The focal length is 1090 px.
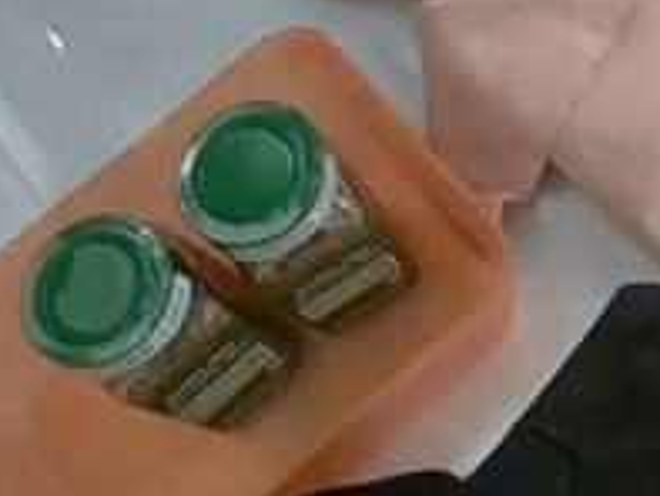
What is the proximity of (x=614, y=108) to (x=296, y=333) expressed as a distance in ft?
0.463

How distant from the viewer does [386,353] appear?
1.317ft

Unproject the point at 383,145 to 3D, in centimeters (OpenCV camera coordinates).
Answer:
(1.9, -3.5, 37.3)

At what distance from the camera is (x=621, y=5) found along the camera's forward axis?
37.2 cm

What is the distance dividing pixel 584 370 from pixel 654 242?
0.306 m

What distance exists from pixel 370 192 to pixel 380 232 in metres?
0.021

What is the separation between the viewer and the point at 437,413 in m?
0.397

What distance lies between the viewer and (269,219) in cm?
31.7

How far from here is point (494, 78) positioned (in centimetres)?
38.0

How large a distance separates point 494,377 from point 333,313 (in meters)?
0.063

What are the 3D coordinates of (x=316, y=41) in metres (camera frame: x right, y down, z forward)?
(-0.004, -0.071, 0.381)

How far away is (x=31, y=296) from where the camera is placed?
0.332 metres

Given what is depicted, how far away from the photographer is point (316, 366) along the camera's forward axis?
0.409 metres

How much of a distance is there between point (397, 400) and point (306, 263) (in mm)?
61

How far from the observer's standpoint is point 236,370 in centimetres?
37.5

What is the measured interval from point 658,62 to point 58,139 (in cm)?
25.4

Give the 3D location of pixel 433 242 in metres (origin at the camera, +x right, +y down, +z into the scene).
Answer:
(0.039, -0.002, 0.402)

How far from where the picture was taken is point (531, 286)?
401mm
